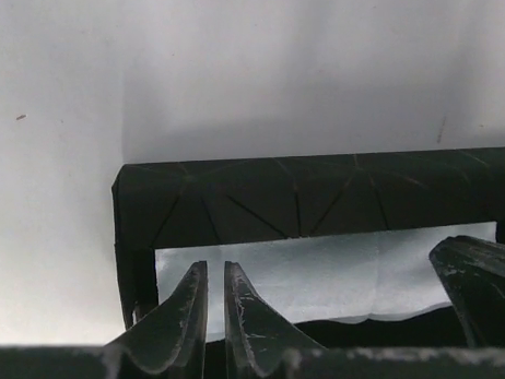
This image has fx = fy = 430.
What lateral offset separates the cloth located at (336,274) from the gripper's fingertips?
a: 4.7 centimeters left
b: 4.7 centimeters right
b
